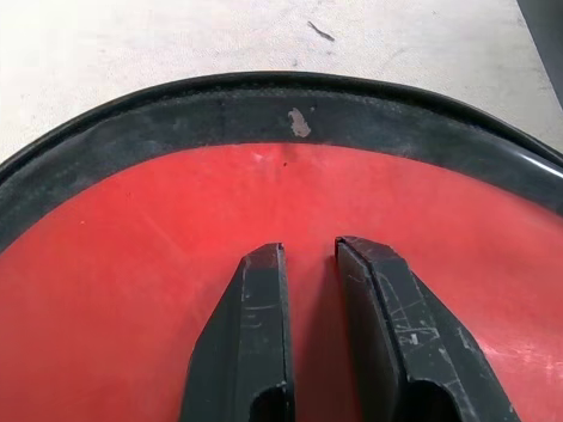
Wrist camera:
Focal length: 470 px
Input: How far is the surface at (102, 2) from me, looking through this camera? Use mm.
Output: It's 171 millimetres away.
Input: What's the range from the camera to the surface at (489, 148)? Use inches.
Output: The camera is 4.8 inches from the surface at (489, 148).
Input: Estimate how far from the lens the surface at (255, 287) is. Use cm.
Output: It's about 8.1 centimetres away.
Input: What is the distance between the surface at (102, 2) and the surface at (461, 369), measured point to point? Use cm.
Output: Close to 17.3 centimetres.
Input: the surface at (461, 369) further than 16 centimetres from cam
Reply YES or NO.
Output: NO
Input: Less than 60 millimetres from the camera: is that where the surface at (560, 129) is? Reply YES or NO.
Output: NO
